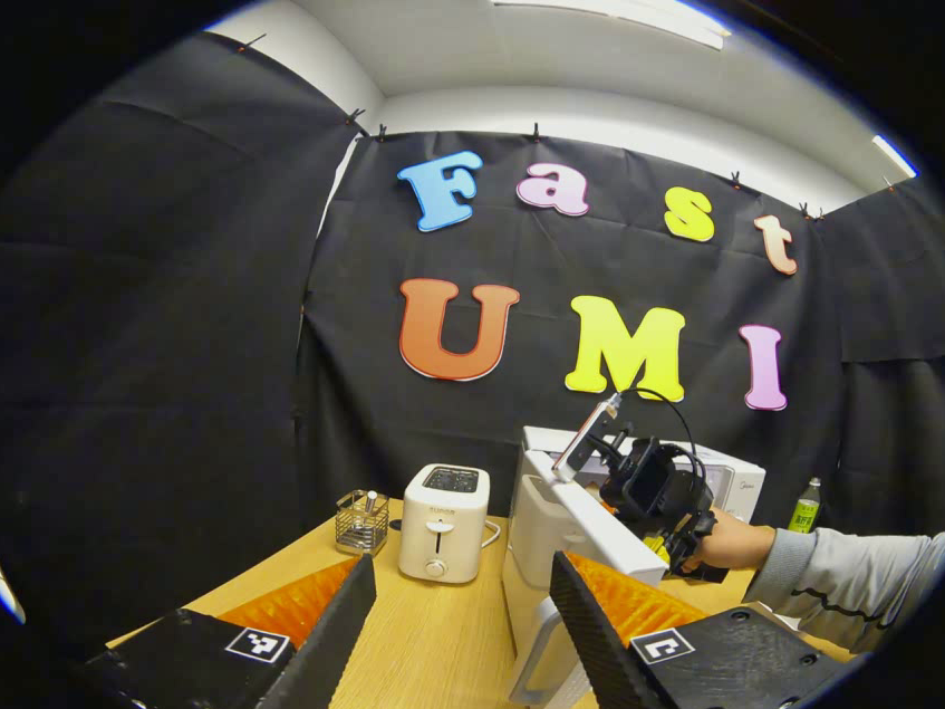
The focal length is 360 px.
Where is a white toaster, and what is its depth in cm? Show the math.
Pixel: (445, 498)
Edge pixels: (402, 517), (484, 528)
Apparent size = sqrt((484 - 402)^2 + (528 - 517)^2) = 83 px
True size ≈ 11.1 cm
Distance = focal length * true size / apparent size = 360 * 11.1 / 83 = 48.1 cm
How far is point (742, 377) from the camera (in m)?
0.79
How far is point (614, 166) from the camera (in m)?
0.84
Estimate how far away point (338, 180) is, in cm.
81.6
